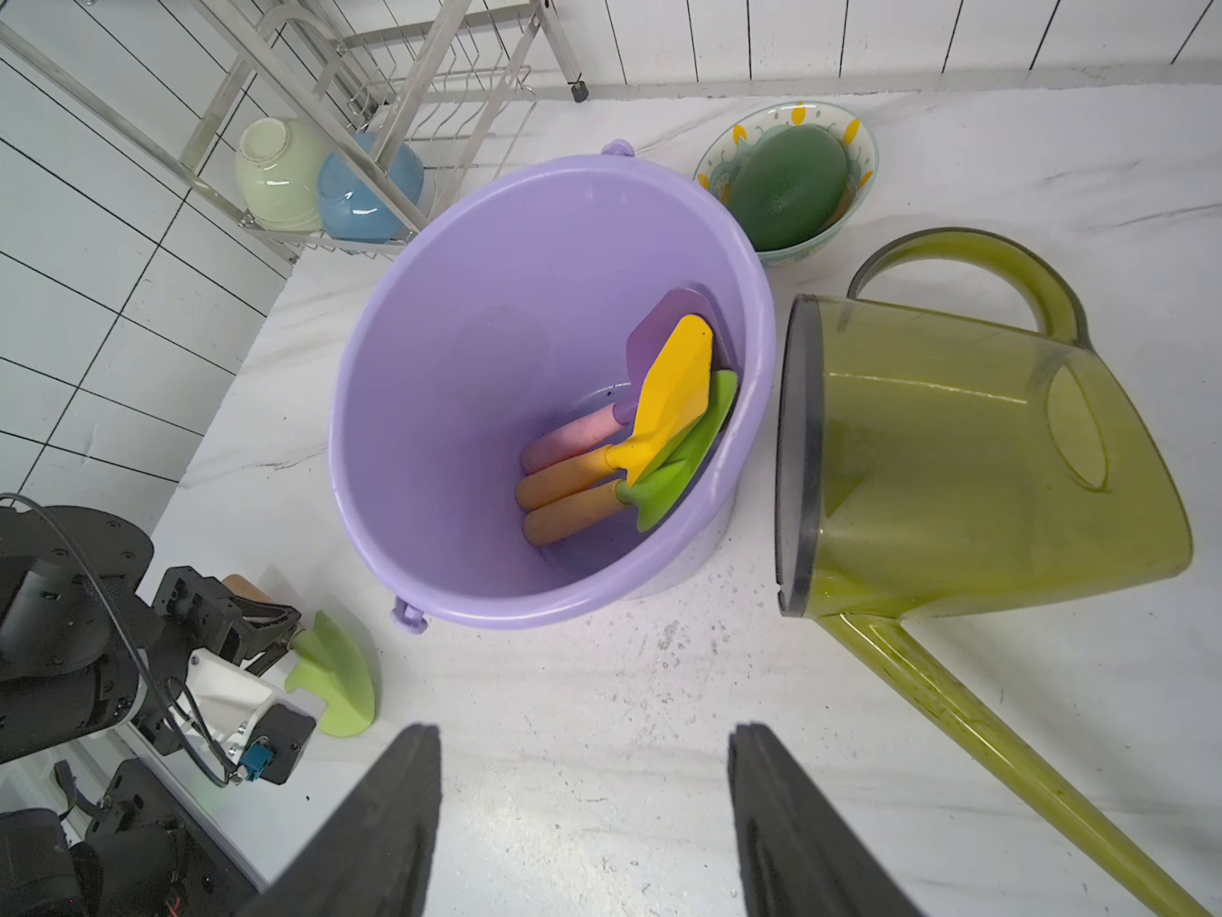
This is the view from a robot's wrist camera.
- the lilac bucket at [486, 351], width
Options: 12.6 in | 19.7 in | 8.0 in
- 8.0 in
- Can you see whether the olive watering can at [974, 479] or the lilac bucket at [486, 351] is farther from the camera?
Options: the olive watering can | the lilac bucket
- the lilac bucket
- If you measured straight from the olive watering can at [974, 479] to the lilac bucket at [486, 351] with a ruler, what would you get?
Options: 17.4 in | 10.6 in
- 10.6 in
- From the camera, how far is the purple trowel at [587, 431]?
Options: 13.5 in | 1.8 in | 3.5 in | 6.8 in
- 13.5 in
